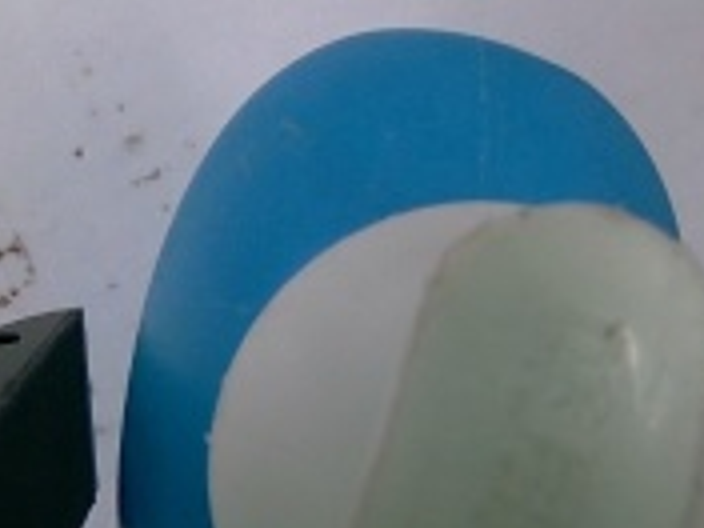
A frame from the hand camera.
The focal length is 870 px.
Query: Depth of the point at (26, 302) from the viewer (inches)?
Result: 9.3
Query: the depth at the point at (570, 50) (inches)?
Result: 9.8
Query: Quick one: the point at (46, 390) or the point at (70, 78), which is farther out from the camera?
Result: point at (70, 78)
